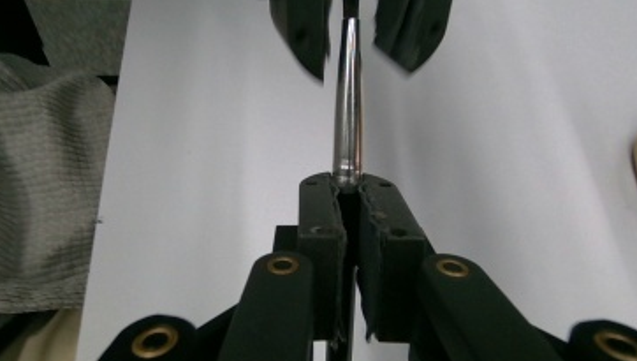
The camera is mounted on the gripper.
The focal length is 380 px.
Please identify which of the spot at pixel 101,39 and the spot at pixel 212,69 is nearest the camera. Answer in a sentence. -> It looks like the spot at pixel 212,69 is nearer.
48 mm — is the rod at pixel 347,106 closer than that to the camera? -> Nope.
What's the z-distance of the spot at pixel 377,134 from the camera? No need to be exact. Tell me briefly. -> About 231 mm from the camera.
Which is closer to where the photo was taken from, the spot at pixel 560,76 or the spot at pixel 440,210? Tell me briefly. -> Going with the spot at pixel 440,210.
